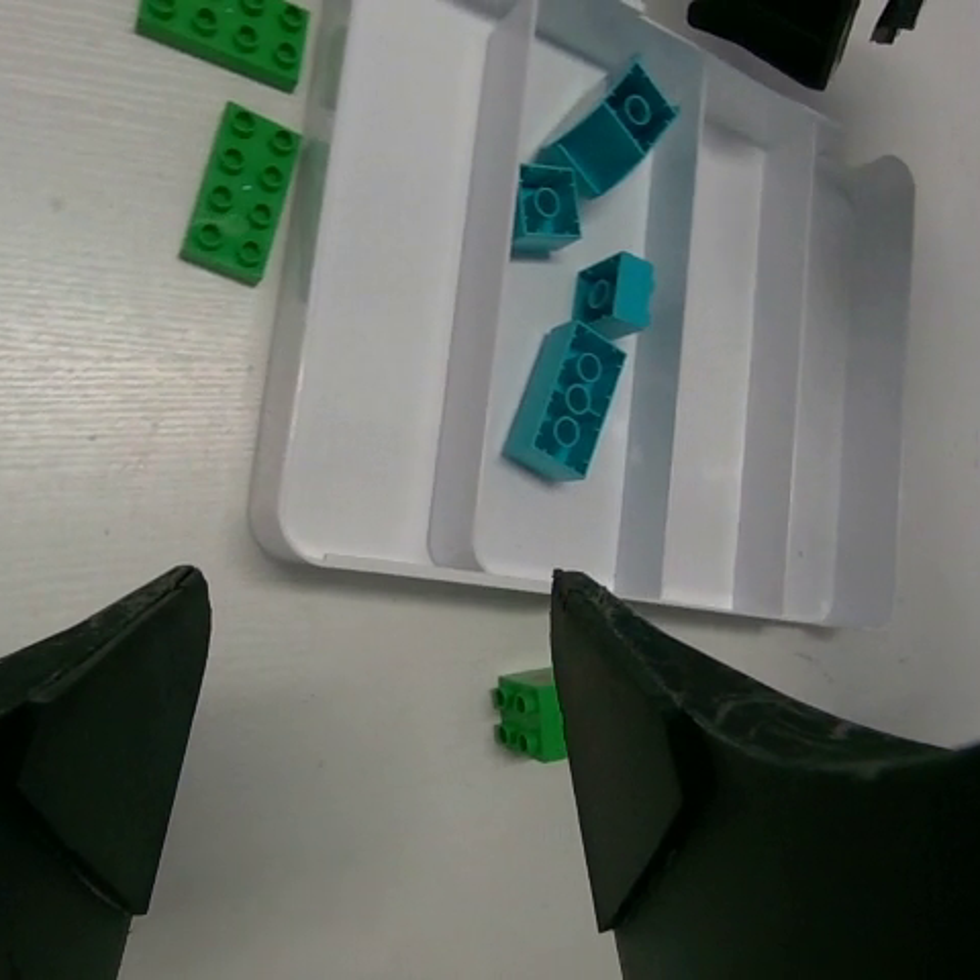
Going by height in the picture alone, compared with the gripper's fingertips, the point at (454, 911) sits lower.
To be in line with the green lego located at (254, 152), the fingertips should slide 55 mm to the left.
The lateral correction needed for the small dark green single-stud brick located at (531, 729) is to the right.
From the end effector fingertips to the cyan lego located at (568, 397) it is 222 mm.
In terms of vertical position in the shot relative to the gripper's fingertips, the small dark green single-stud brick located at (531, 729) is further down.
